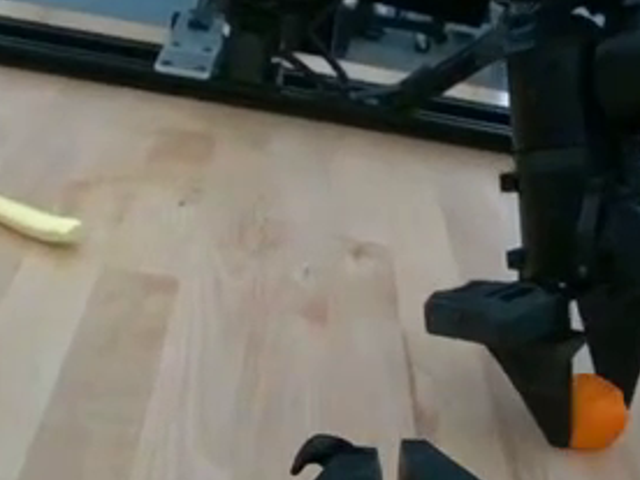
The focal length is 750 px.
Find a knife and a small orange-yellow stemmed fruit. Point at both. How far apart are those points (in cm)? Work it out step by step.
Knife: at (42, 226), depth: about 46.3 cm
Small orange-yellow stemmed fruit: at (599, 409), depth: about 39.9 cm
Difference across the image: about 33.7 cm
Depth difference = 46.3 - 39.9 = 6.4 cm
Straight-line distance = sqrt(difference across the image^2 + depth difference^2) = sqrt(33.7^2 + 6.4^2) = 34.3 cm
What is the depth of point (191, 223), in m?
0.517
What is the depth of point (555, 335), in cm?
35.4
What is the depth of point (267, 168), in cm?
60.0
